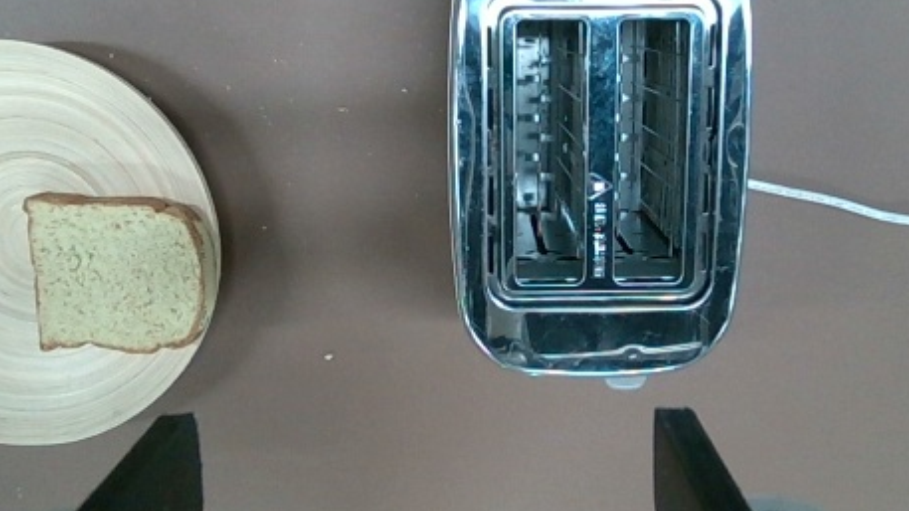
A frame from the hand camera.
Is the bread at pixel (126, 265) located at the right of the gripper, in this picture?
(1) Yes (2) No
(2) No
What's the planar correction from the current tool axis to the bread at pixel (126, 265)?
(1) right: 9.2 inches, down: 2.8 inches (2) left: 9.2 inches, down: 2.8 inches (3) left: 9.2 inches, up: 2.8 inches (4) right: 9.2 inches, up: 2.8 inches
(2) left: 9.2 inches, down: 2.8 inches
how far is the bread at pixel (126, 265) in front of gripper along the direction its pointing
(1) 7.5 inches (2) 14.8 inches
(2) 14.8 inches
